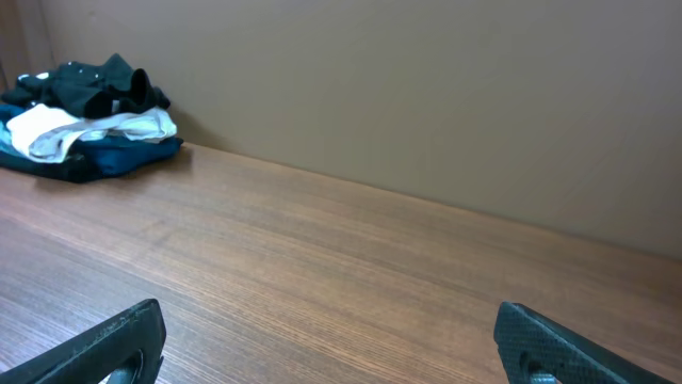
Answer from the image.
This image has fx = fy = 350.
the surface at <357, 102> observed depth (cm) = 61.0
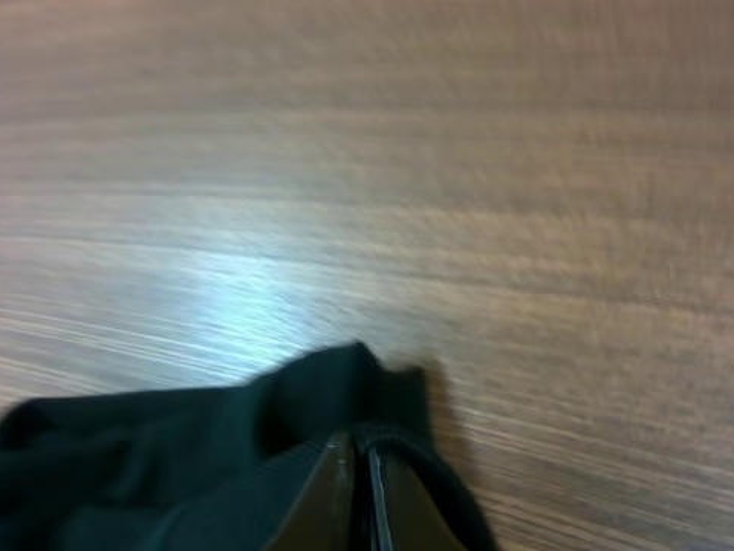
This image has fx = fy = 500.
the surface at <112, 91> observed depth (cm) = 27.6
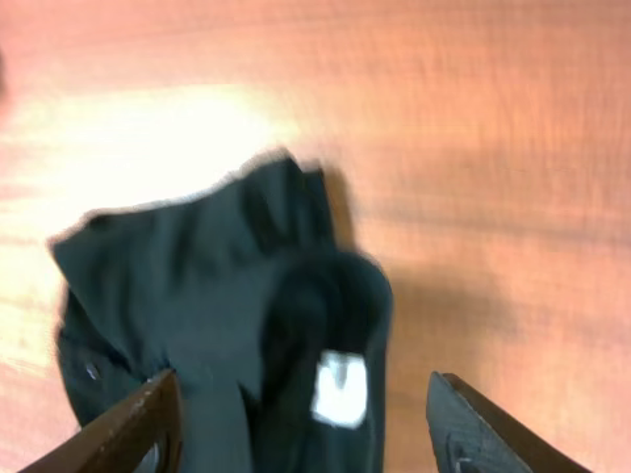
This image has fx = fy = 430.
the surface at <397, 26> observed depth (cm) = 27.1
